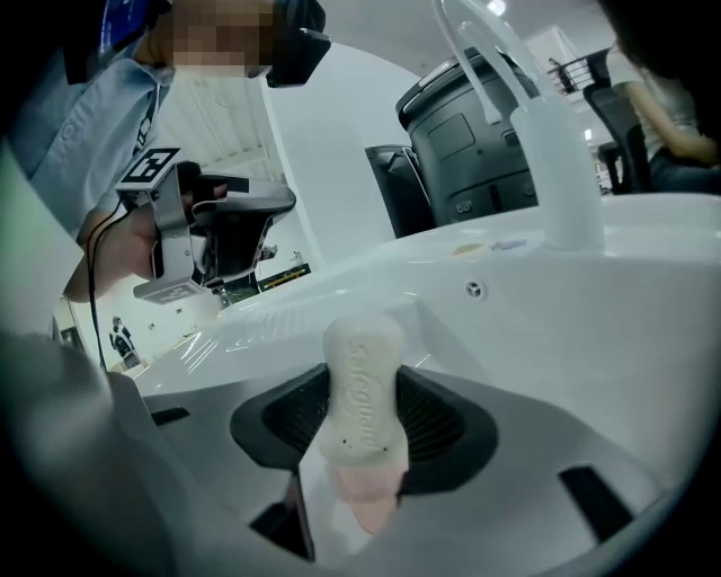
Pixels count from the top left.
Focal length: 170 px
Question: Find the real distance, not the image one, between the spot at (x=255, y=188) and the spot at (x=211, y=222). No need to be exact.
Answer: approx. 6 cm

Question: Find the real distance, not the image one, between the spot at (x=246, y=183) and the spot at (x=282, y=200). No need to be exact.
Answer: approx. 4 cm

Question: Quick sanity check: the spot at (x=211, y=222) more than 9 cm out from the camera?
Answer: yes

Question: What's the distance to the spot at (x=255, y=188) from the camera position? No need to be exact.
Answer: approx. 14 cm

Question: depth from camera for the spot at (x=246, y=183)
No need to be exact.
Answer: approx. 14 cm

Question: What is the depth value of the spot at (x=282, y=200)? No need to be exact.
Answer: approx. 16 cm

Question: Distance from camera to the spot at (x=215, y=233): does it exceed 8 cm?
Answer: yes

